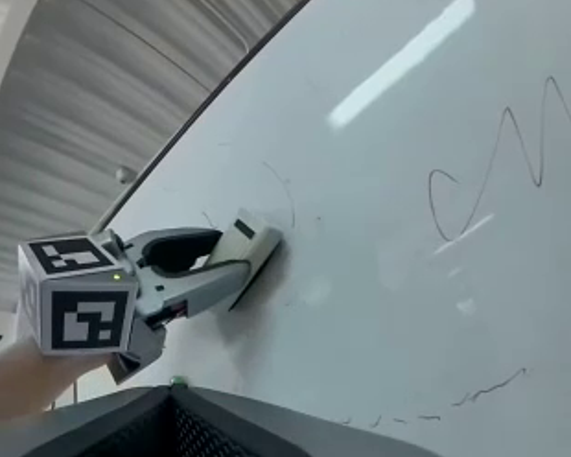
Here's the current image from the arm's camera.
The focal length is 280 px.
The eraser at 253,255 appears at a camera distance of 26.9 centimeters.
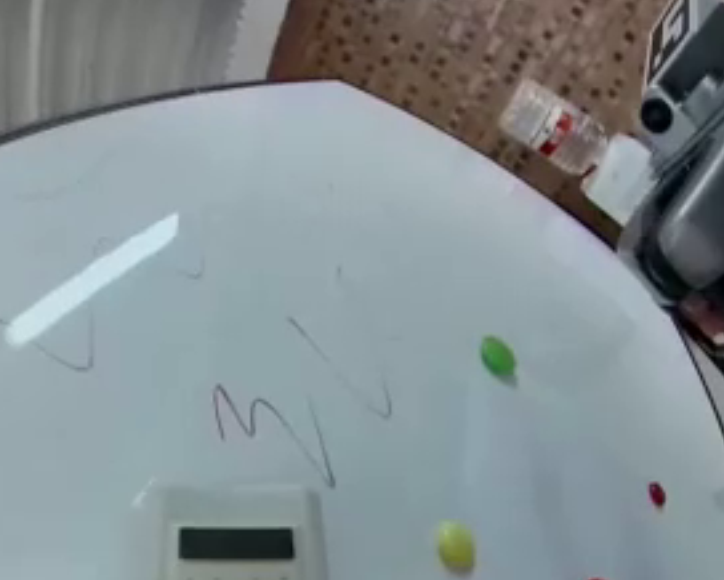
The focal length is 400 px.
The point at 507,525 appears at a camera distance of 18.9 centimeters.
